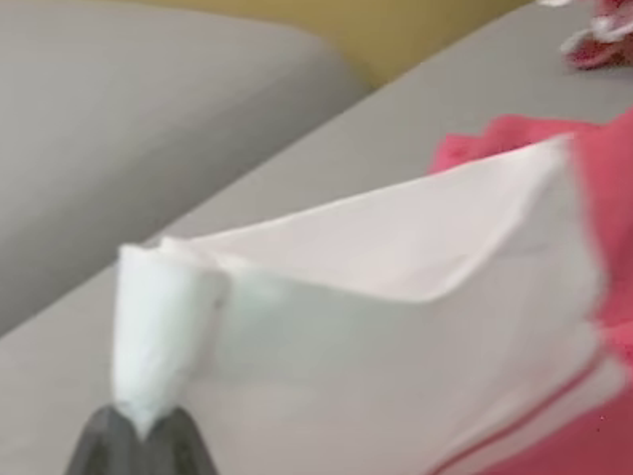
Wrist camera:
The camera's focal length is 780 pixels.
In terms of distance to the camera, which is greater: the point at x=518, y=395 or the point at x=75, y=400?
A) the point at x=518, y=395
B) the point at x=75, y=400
B) the point at x=75, y=400
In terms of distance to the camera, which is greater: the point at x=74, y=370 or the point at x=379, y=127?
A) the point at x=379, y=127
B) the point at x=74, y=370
A) the point at x=379, y=127
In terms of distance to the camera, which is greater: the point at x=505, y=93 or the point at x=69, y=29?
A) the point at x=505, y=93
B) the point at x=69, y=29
B) the point at x=69, y=29
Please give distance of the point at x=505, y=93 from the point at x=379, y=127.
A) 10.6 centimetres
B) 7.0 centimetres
B) 7.0 centimetres
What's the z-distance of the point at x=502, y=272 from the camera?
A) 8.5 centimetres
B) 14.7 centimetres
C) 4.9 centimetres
B) 14.7 centimetres
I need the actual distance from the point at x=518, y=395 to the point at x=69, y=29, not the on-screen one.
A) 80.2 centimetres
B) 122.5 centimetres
A) 80.2 centimetres
